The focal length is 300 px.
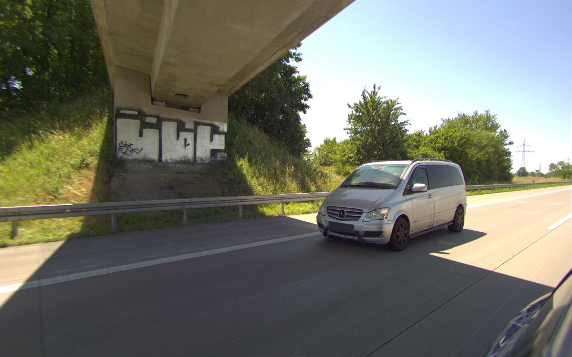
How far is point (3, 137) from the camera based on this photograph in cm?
1349

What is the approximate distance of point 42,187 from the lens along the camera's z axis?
10.2 meters

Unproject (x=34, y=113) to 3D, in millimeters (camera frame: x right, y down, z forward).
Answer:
(-14361, -3434, 17120)

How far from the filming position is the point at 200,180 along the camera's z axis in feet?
45.9

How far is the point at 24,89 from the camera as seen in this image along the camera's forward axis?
19844mm

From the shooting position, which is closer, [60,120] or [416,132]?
[60,120]

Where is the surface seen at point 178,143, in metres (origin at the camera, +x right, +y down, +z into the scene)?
(-5.48, -1.59, 15.58)

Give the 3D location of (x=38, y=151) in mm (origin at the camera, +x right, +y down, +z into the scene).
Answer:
(-10518, -986, 12756)

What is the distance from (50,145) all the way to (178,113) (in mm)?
5676

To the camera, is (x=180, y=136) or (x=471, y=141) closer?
(x=180, y=136)

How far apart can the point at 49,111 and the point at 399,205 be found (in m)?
18.2

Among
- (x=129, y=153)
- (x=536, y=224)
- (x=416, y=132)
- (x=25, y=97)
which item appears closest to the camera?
(x=536, y=224)

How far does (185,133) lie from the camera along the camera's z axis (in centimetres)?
1582

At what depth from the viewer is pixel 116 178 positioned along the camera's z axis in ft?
38.8

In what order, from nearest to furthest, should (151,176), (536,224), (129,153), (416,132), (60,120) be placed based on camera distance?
1. (536,224)
2. (151,176)
3. (129,153)
4. (60,120)
5. (416,132)

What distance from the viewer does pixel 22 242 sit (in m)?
6.32

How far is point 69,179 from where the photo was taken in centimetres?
1086

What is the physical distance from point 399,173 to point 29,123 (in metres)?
17.4

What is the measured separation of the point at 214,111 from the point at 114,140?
541 cm

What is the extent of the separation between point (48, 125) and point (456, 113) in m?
58.1

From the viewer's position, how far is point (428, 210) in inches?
261

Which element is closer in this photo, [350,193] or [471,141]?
[350,193]

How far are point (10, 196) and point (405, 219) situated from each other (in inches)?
435
